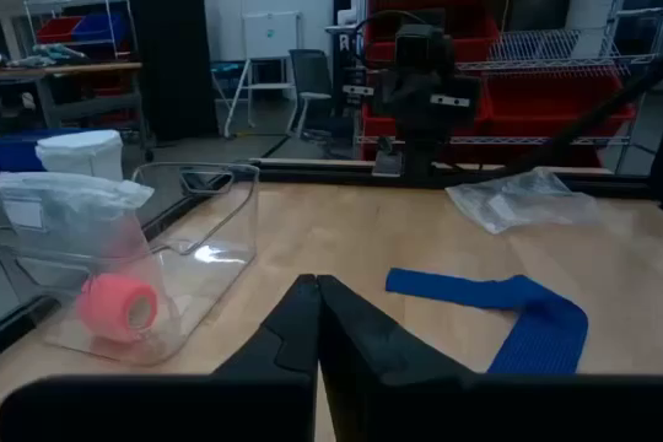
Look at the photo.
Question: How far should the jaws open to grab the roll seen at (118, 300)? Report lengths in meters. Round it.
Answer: ~0.06 meters

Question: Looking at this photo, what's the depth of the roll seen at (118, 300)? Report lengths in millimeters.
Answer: ~335 millimeters

